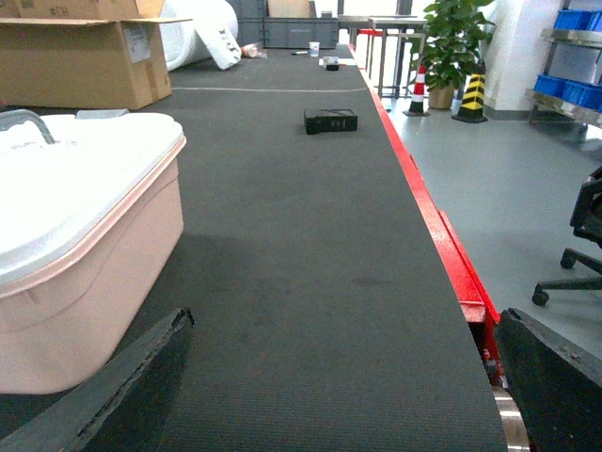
The distance from the camera to the spot at (x=244, y=376) comes out to 33.8 cm.
Along the camera's viewing axis, the box at pixel (x=84, y=245) is 26.0 cm out.
Checking the spot at (x=388, y=400) against the spot at (x=147, y=366), the one with less depth is the spot at (x=147, y=366).
